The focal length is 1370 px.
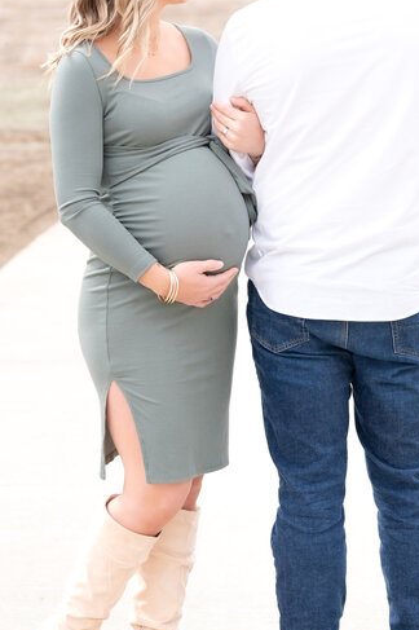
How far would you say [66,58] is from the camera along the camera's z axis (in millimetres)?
2871

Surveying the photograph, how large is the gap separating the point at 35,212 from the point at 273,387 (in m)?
8.04

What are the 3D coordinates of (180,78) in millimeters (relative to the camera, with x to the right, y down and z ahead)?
(-65, -515, 2959)

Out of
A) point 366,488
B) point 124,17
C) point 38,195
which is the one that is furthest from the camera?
point 38,195

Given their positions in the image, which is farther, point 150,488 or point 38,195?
point 38,195

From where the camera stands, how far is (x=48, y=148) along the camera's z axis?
14.8 meters

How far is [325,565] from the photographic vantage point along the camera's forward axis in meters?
3.06

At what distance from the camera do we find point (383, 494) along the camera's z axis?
3.09 metres

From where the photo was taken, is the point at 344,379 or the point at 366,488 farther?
the point at 366,488

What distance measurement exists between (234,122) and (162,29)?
311 millimetres

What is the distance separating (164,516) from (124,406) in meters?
0.26

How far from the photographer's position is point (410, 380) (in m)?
2.97

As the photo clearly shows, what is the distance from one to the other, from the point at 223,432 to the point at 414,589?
0.54 meters

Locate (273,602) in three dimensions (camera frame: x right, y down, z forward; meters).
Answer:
(0.18, 0.77, 3.83)

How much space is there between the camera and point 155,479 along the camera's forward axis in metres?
3.00

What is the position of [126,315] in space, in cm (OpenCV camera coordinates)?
(-18, 0, 298)

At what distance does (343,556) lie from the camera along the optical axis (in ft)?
10.2

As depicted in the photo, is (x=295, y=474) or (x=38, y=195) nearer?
(x=295, y=474)

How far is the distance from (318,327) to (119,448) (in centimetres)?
53

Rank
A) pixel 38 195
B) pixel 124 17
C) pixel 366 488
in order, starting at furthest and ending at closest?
pixel 38 195
pixel 366 488
pixel 124 17

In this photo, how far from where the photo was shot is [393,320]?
2904 mm

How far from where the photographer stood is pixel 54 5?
46.4 m

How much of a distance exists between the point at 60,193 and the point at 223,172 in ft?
1.18
